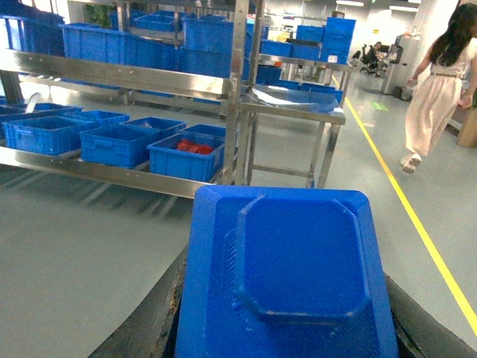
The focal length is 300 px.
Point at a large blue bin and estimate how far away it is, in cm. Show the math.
Location: (22, 33)
Opposite edges: (29, 52), (34, 19)
Apparent size = √((34 - 29)² + (52 - 19)²) = 33 px
True size ≈ 15.3 cm
Depth = focal length · true size / apparent size = 300 · 15.3 / 33 = 139.1 cm
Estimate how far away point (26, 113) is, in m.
1.966
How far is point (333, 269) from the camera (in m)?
0.065
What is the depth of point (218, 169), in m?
1.796
